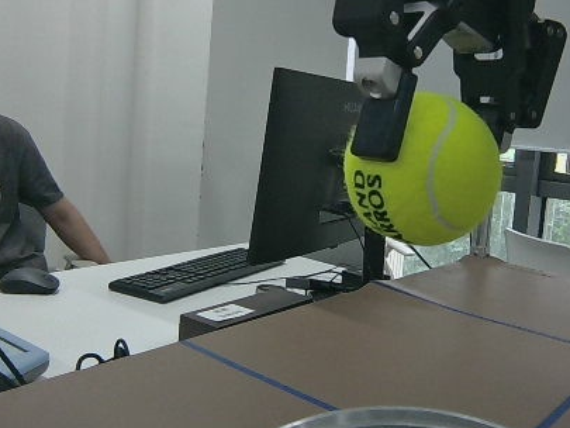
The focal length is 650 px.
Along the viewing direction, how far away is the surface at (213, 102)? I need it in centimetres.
Roughly 242.2 centimetres.
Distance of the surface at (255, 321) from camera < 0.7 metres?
No.
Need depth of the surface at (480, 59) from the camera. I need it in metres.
Roughly 0.301 metres from the viewpoint.
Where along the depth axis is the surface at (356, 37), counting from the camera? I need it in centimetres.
Its depth is about 24.3 centimetres.
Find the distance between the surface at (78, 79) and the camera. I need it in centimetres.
I'd estimate 267.6 centimetres.
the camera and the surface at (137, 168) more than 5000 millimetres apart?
No.
